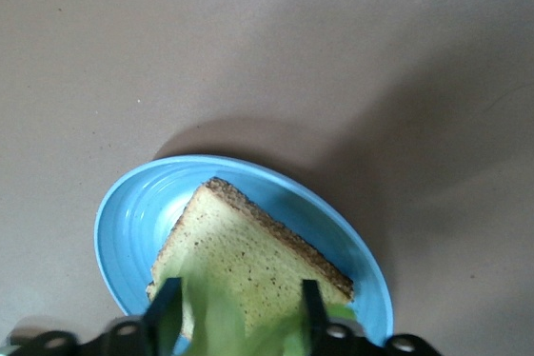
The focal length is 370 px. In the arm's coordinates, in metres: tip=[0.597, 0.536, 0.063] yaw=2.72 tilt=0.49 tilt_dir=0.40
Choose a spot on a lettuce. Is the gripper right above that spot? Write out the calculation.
Lettuce: pixel (218, 345)
Going straight down, the gripper lands at: (243, 299)
Error right in the picture: about -0.004 m
Error up in the picture: about -0.008 m
Picture right, in the arm's axes = (cos(yaw), sin(yaw)) = (cos(2.72), sin(2.72)) = (-0.912, 0.409)
Picture up, in the arm's axes = (-sin(yaw), cos(yaw)) = (-0.409, -0.912)
Move = error right * picture right + error up * picture up = -0.004 * (-0.912, 0.409) + (-0.008) * (-0.409, -0.912) = (0.007, 0.006) m
Target = tip + move = (0.597, 0.536) + (0.007, 0.006) = (0.604, 0.542) m
Length of the move = sqrt(0.007^2 + 0.006^2) = 0.009 m
Lined up (within 0.02 m)? 0.009 < 0.02, so yes
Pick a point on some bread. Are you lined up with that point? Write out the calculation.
Bread: pixel (247, 254)
Going straight down, the gripper lands at: (243, 299)
Error right in the picture: about -0.016 m
Error up in the picture: about -0.015 m, after correcting for the viewing angle (in raw pixels, the point is above the landing spot)
Picture right, in the arm's axes = (cos(yaw), sin(yaw)) = (cos(2.72), sin(2.72)) = (-0.912, 0.409)
Picture up, in the arm's axes = (-sin(yaw), cos(yaw)) = (-0.409, -0.912)
Move = error right * picture right + error up * picture up = -0.016 * (-0.912, 0.409) + (-0.015) * (-0.409, -0.912) = (0.021, 0.007) m
Target = tip + move = (0.597, 0.536) + (0.021, 0.007) = (0.618, 0.543) m
Length of the move = sqrt(0.021^2 + 0.007^2) = 0.022 m
Lined up (within 0.02 m)? 0.022 >= 0.02, so no
